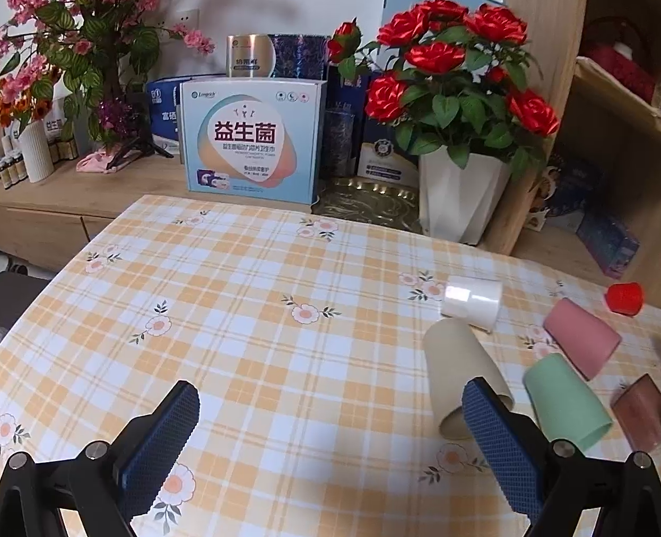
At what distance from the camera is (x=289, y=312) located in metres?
0.364

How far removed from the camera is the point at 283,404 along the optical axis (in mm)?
272

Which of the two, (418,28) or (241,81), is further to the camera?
(241,81)

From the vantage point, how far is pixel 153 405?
24.9 centimetres

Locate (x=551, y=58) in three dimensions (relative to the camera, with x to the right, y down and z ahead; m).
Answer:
(0.335, -0.327, 0.334)

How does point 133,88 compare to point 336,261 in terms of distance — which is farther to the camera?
point 133,88

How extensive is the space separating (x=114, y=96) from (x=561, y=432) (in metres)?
1.149

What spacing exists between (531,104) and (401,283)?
30.1 cm

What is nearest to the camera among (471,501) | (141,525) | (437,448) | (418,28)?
(141,525)

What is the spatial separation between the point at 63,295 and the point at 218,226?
0.261m

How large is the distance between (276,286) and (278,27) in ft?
2.237

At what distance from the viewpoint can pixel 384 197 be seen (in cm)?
69.3

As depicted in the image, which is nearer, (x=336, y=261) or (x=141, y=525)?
(x=141, y=525)

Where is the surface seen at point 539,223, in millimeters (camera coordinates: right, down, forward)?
(500, -116, 665)

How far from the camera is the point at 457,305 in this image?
0.351m

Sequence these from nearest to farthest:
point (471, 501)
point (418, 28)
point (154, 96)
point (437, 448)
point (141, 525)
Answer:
1. point (141, 525)
2. point (471, 501)
3. point (437, 448)
4. point (418, 28)
5. point (154, 96)

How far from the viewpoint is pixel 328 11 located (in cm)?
61.2

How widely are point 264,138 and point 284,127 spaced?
0.043 meters

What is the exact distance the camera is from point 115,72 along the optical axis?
645mm

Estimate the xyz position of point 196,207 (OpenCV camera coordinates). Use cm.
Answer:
(-23.5, -10.9, 53.3)

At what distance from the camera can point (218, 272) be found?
0.404 metres

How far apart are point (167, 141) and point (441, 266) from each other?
77.6 cm

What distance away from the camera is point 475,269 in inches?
18.56
